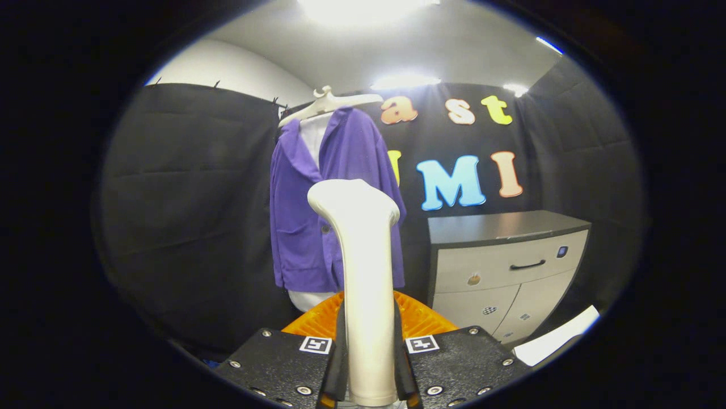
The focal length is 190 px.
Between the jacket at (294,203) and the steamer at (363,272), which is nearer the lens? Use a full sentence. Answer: Looking at the steamer at (363,272) and the jacket at (294,203), what sits nearer the lens is the steamer.
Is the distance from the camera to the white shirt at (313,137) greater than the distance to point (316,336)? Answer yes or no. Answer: Yes
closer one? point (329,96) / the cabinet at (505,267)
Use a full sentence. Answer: Between point (329,96) and the cabinet at (505,267), the lens is nearest to the cabinet at (505,267).
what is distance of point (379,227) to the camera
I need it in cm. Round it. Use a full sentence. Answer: Point (379,227) appears at a camera distance of 14 centimeters.
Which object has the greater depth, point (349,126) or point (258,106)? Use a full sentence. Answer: Of point (349,126) and point (258,106), the more remote from the camera is point (258,106).
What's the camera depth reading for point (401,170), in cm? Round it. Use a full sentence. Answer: Point (401,170) appears at a camera distance of 101 centimeters.
